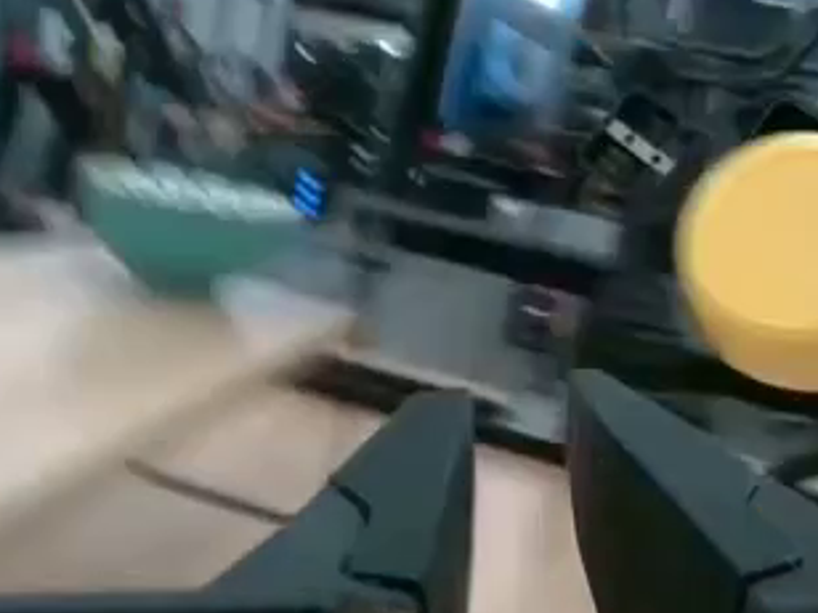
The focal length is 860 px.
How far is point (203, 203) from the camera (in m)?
0.461
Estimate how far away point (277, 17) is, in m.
4.091
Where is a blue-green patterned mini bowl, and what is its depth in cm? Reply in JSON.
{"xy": [195, 226], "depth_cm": 45.3}
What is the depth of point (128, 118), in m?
4.071
